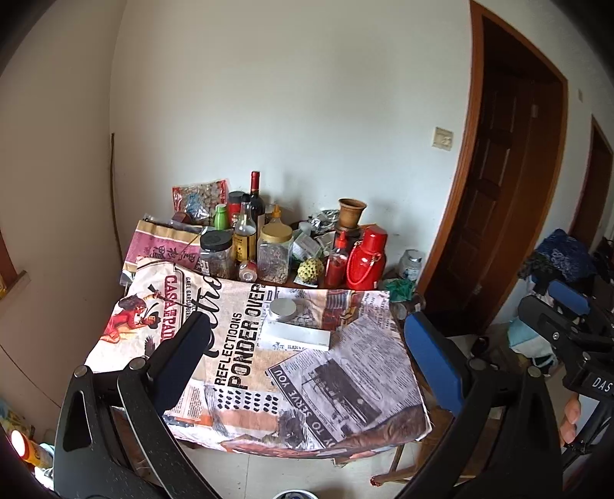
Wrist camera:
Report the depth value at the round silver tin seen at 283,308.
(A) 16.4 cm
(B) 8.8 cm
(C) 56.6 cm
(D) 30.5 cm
(C) 56.6 cm
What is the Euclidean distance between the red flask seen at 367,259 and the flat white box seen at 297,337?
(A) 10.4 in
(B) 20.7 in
(A) 10.4 in
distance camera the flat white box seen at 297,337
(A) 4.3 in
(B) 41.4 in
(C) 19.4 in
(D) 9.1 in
(C) 19.4 in
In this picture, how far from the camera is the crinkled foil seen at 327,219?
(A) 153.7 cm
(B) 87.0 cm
(B) 87.0 cm
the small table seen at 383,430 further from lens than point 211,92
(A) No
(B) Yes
(A) No
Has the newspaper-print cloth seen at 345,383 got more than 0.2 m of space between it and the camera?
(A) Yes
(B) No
(A) Yes
